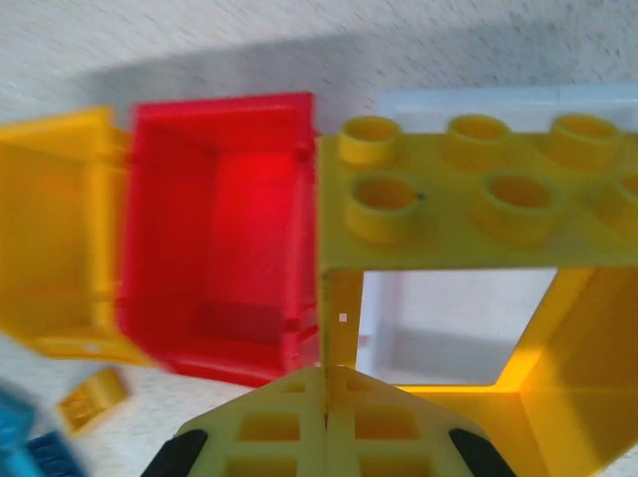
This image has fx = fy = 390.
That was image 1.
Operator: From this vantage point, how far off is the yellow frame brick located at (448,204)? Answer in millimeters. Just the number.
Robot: 63
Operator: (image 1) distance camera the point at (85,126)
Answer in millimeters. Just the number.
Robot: 251
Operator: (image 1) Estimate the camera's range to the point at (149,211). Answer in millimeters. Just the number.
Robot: 243
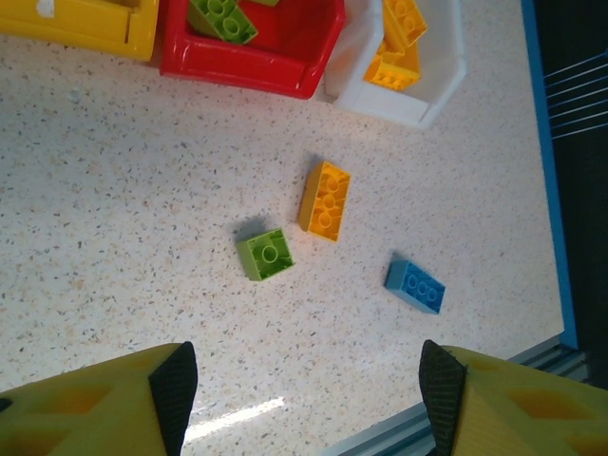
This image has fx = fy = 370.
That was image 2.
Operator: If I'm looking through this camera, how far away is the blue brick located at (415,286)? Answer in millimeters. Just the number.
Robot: 363
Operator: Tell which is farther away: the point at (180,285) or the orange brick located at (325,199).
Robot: orange brick located at (325,199)
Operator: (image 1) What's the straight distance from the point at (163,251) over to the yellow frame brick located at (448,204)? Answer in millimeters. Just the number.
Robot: 229
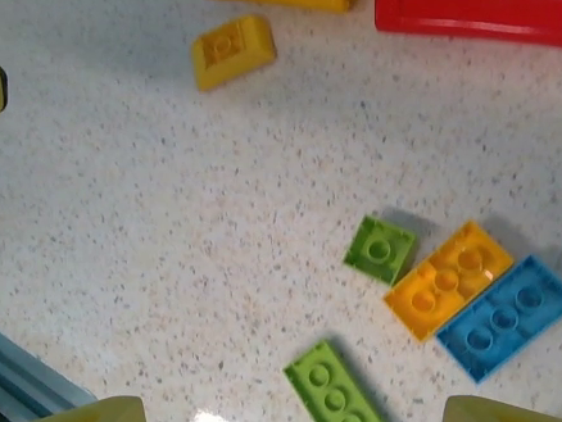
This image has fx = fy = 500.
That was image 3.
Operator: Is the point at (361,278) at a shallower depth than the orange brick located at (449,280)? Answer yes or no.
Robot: no
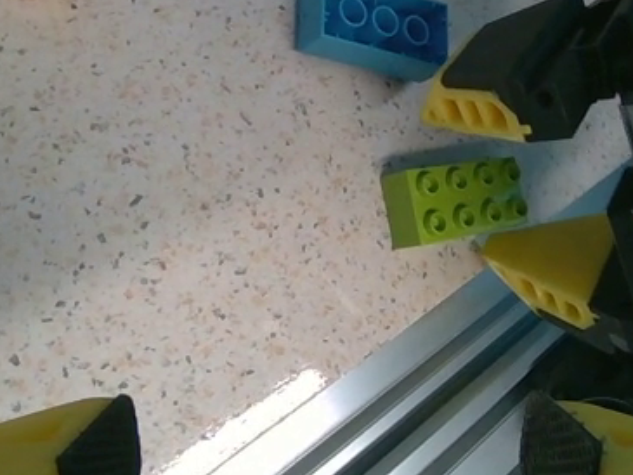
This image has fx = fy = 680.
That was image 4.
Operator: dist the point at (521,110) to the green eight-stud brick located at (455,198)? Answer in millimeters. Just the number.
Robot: 77
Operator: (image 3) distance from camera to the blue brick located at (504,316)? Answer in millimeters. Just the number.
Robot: 245
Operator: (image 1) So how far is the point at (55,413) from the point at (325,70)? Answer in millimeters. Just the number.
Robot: 378
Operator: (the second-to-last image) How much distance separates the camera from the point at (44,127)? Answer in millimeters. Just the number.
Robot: 448
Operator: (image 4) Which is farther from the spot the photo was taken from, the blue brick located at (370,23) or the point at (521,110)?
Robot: blue brick located at (370,23)
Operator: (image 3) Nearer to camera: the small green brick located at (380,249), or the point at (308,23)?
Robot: small green brick located at (380,249)
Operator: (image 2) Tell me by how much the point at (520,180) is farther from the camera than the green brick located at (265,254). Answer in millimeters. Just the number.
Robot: 265
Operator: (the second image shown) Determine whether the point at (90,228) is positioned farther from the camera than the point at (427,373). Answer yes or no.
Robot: yes
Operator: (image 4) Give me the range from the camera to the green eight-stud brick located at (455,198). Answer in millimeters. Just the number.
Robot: 285
